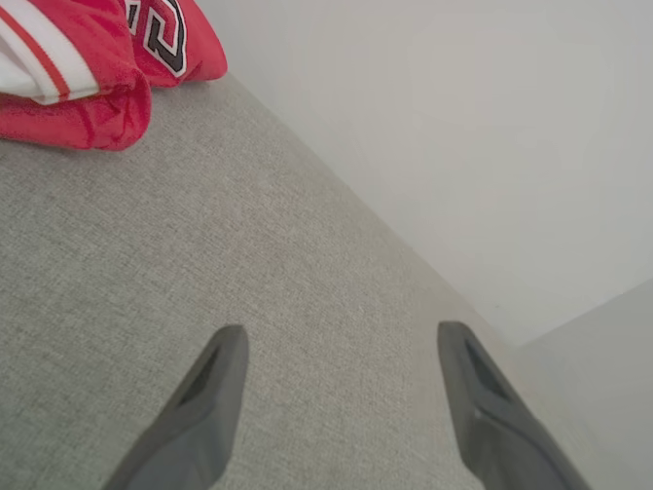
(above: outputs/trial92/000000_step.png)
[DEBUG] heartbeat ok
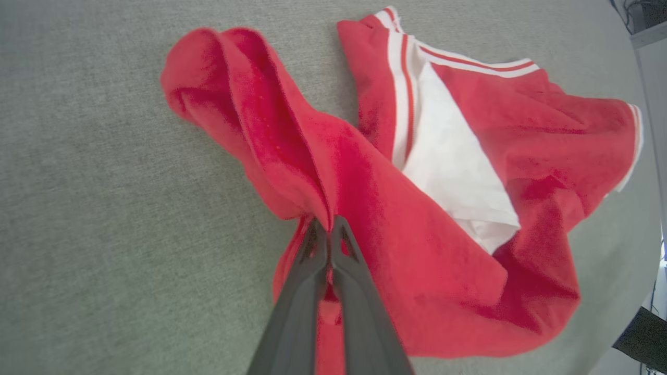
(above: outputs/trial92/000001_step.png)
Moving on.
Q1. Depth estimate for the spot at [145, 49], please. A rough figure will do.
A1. Roughly 15 cm.

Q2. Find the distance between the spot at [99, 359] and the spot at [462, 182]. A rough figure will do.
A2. Roughly 22 cm.

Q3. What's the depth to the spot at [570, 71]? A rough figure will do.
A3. Roughly 31 cm.

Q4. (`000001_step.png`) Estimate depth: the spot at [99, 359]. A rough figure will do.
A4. Roughly 12 cm.

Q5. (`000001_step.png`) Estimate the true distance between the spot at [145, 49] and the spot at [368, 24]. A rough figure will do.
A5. Roughly 15 cm.

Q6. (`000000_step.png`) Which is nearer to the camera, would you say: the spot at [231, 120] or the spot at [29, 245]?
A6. The spot at [29, 245].

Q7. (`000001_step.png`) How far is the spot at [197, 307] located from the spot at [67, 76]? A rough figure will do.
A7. Roughly 14 cm.

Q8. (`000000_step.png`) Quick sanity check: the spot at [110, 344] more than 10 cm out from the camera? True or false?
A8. True.

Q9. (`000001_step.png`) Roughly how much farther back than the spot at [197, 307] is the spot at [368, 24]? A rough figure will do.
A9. Roughly 6 cm.

